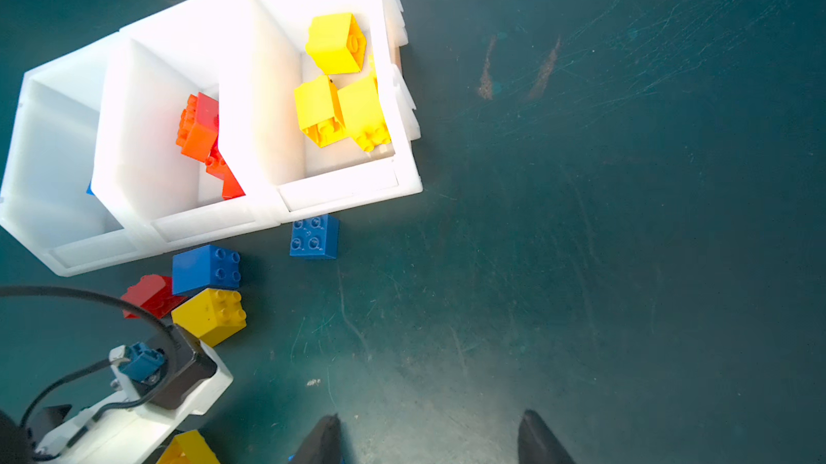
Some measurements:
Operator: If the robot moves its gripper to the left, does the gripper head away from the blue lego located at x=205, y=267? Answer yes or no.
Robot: no
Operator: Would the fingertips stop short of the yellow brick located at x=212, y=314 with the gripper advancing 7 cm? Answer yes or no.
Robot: yes
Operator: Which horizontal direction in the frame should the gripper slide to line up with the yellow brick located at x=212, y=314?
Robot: left
